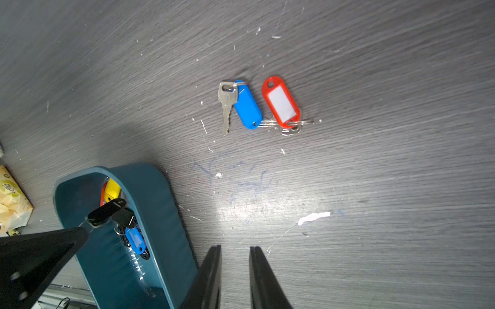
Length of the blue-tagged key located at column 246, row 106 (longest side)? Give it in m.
0.039 m

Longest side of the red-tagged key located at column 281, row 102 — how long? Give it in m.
0.045 m

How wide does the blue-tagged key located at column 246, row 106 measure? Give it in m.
0.021 m

